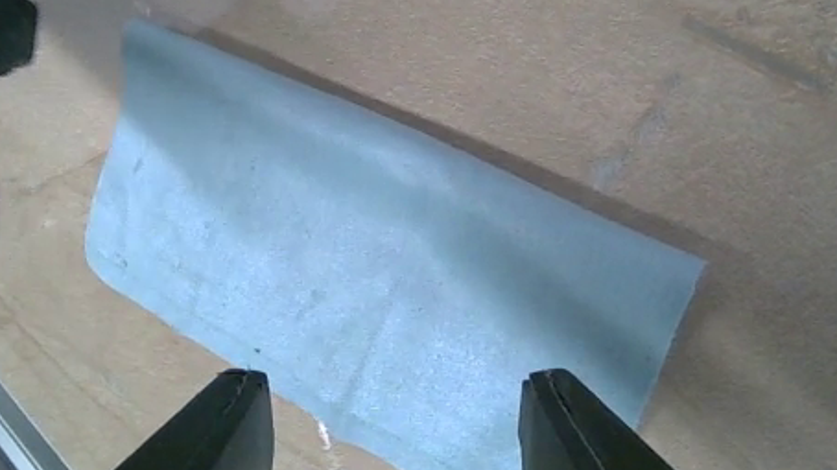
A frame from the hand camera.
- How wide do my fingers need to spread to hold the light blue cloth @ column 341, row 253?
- Probably around 67 mm.
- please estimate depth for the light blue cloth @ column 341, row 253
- It's about 160 mm away.
